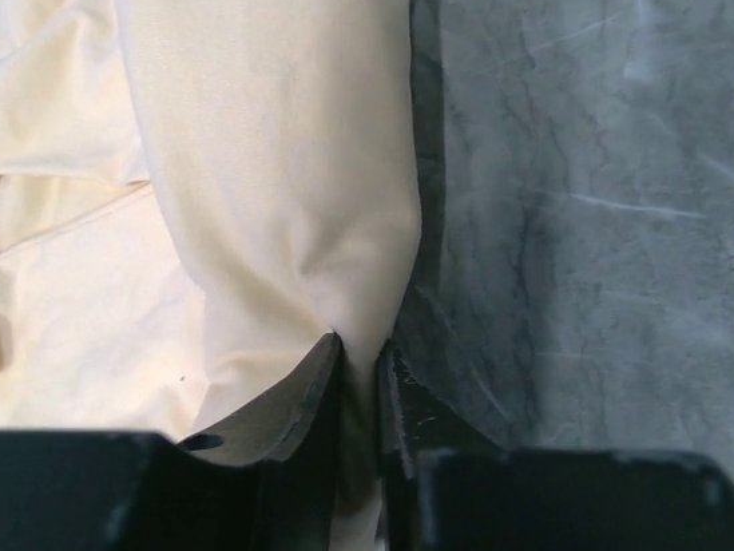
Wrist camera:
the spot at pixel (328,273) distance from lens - 13.9 cm
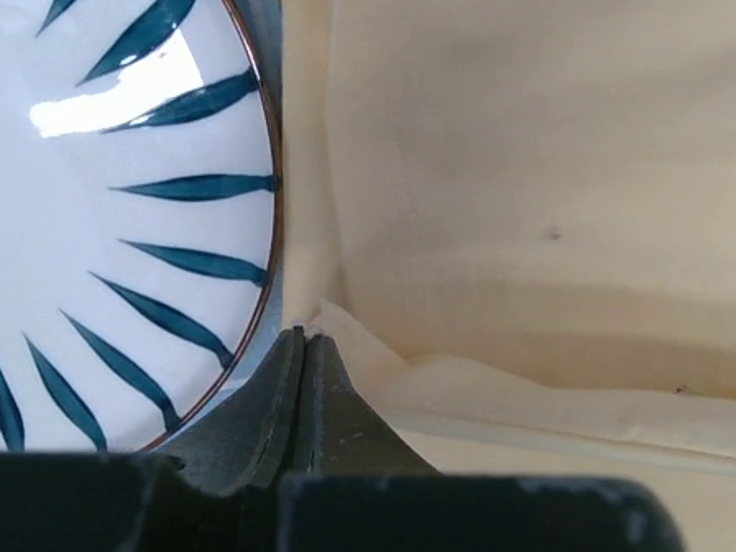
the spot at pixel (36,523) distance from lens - 3.1 cm
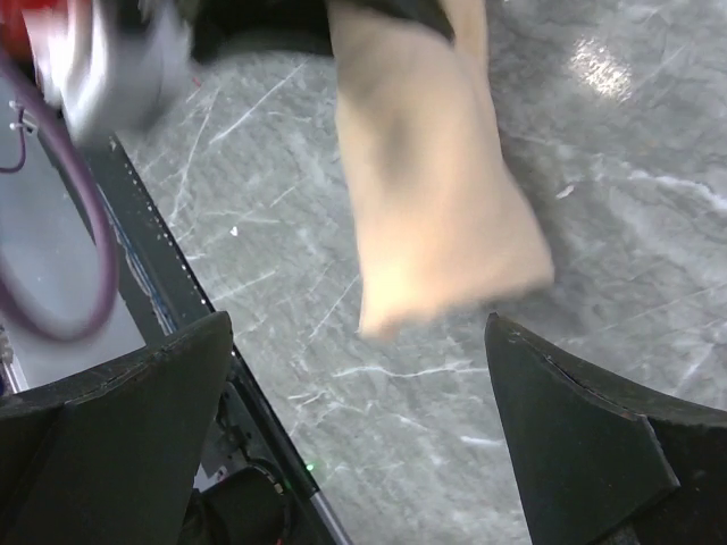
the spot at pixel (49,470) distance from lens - 6.8 cm
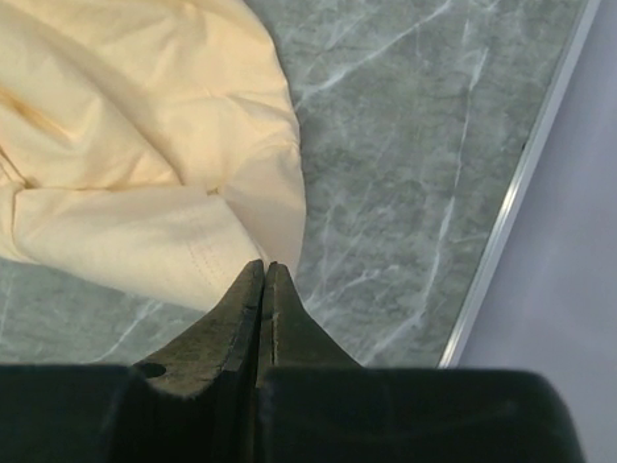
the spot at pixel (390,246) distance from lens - 38.7 cm
